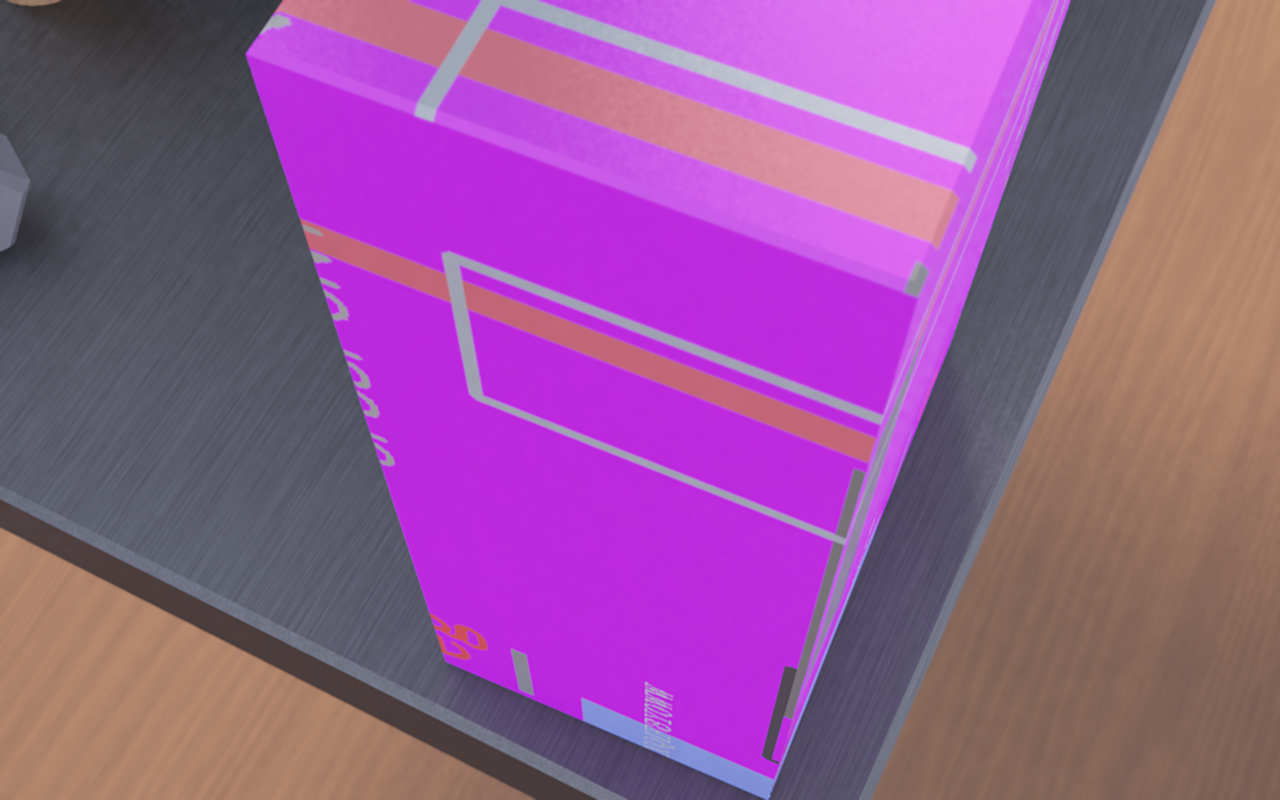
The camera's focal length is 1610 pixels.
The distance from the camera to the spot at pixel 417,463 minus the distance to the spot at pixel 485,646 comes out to -6.2 cm.
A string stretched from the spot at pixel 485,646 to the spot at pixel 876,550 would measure 7.9 cm.
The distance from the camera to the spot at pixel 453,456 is 20.7 cm.
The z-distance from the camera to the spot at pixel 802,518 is 17.9 cm.
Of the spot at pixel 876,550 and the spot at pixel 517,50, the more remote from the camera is the spot at pixel 876,550.
